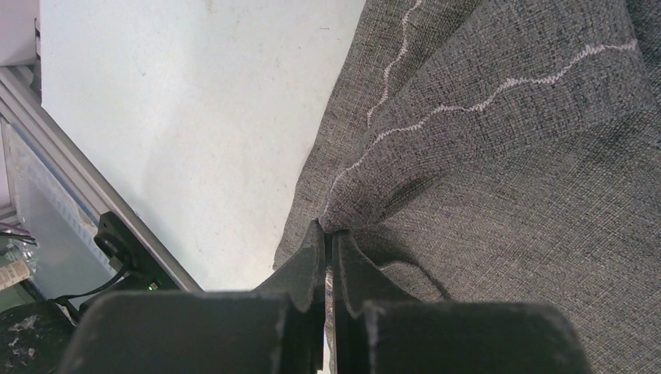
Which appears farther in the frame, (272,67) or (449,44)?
(272,67)

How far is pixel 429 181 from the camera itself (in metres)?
0.159

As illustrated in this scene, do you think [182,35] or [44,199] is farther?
[44,199]

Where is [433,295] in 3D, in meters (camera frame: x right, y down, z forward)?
(0.053, 0.058, 0.180)

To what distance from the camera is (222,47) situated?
0.661 ft

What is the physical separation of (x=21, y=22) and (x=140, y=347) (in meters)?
0.484

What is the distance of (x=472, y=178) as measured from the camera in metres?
0.149

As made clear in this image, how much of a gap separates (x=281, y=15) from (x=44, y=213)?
0.506 m

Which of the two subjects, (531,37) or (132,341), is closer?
(132,341)

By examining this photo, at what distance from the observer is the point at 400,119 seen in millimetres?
121

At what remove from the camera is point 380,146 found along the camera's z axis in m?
0.125

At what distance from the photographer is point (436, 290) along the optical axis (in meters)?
0.179

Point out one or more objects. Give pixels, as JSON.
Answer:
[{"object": "napkin", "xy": [507, 156]}]

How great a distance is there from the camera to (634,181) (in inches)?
4.74

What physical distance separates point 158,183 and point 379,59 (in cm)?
23.4

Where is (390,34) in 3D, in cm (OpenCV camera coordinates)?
(2.4, -6.6, 14.4)

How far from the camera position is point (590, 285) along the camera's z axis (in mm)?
143

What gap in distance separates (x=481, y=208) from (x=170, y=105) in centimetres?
22.2
